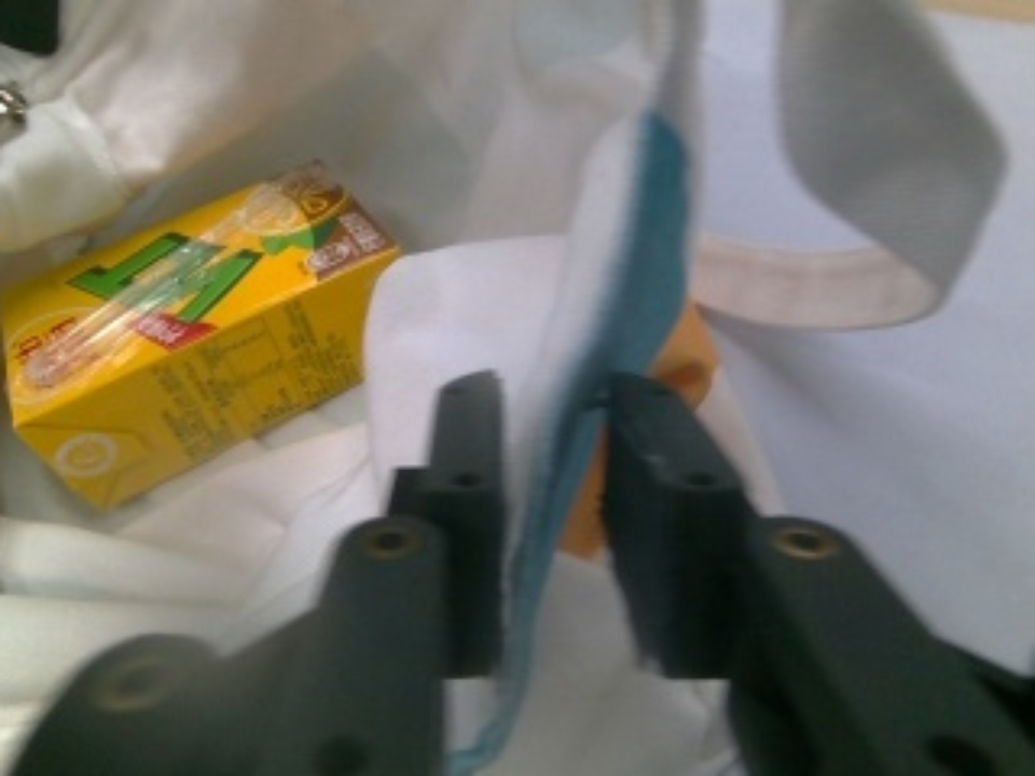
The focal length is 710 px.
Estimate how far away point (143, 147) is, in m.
0.207
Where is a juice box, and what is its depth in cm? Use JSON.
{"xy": [185, 337], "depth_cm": 17.9}
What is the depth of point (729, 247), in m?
0.209
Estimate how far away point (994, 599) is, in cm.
15.1
